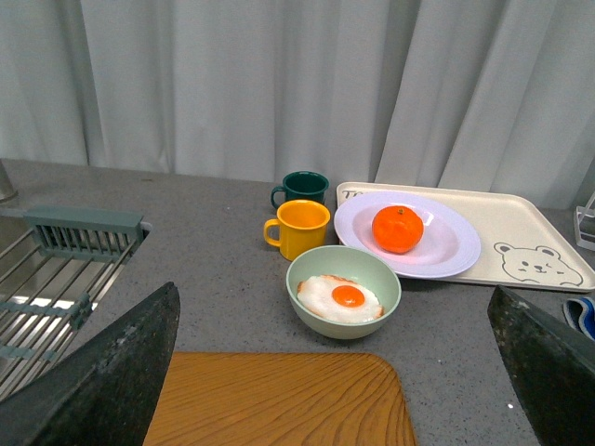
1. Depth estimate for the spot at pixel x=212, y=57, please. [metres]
Its depth is about 0.633 m.
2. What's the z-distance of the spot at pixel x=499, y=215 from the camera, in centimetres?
Looks like 69.2 cm.
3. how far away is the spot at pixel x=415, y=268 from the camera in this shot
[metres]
About 0.535 m.
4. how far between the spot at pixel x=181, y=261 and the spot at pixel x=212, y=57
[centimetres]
Roughly 35.5 cm.
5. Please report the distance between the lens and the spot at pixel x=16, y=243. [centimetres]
62.3 cm or so.
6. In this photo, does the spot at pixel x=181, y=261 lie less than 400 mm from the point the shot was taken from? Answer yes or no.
No
